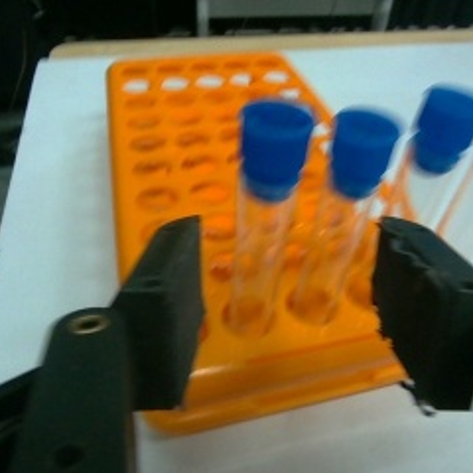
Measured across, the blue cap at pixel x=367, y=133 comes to 0.5 inches.
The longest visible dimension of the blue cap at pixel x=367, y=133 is 0.8 inches.
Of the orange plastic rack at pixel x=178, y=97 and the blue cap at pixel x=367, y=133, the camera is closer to the blue cap.
